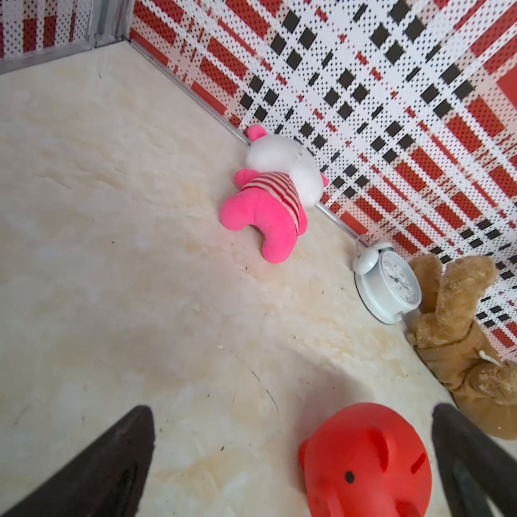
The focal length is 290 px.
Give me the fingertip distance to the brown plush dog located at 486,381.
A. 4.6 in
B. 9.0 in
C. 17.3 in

C. 17.3 in

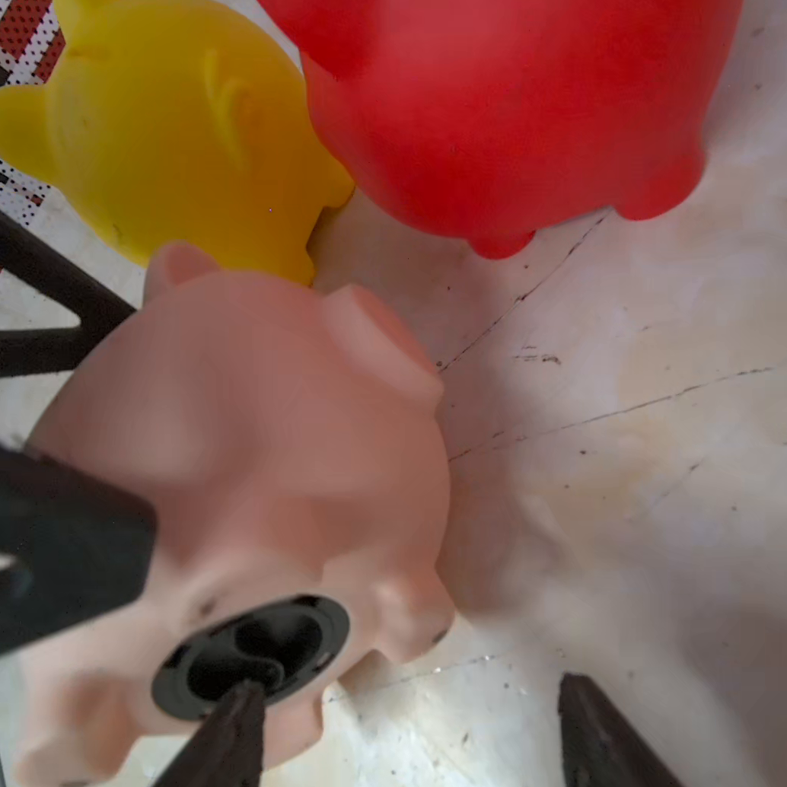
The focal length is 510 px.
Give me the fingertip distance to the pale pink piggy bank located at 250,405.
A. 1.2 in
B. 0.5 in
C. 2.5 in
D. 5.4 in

C. 2.5 in

